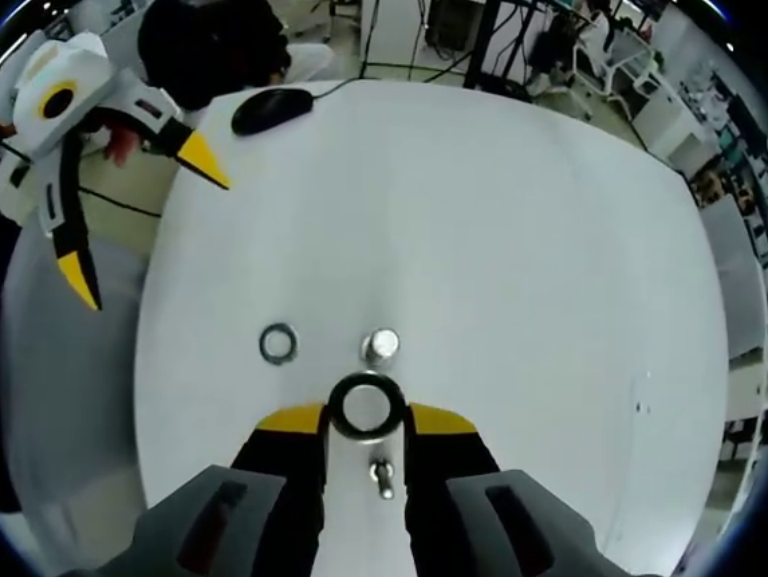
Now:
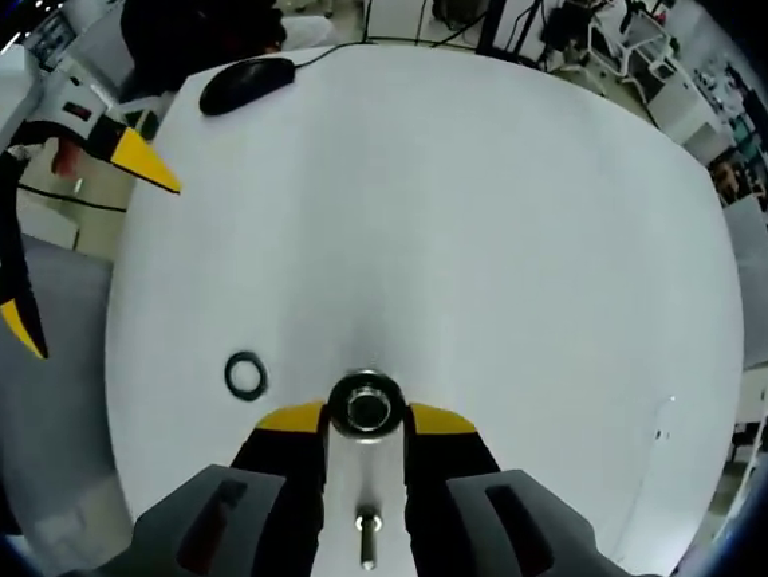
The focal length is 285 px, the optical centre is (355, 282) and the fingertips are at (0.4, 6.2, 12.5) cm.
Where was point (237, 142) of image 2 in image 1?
[262, 162]
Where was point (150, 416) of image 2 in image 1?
[180, 388]
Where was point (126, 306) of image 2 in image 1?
[162, 290]
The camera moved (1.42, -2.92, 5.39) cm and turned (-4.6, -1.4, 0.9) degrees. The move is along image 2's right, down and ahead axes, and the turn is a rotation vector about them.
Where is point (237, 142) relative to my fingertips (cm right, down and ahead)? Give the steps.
Same point in image 1: (262, 162)
Lens distortion: too large to triangulate
Depth ~ 22.5 cm
Right of the camera ~ -10.9 cm
Down from the camera ~ -12.9 cm
Offset = (right, down, depth) - fingertips = (-10.9, -12.9, 22.5) - (0.4, 6.2, 12.5) = (-11.3, -19.1, 10.0) cm
If I closed now, would that point be between the fingertips? no
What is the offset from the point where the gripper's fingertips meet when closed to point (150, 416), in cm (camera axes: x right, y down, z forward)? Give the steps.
Same point in image 1: (180, 388)
Lens distortion: too large to triangulate
Depth ~ 17.2 cm
Right of the camera ~ -17.1 cm
Down from the camera ~ 11.2 cm
Offset = (right, down, depth) - fingertips = (-17.1, 11.2, 17.2) - (0.4, 6.2, 12.5) = (-17.5, 5.0, 4.7) cm
If I closed now, would that point be between the fingertips? no
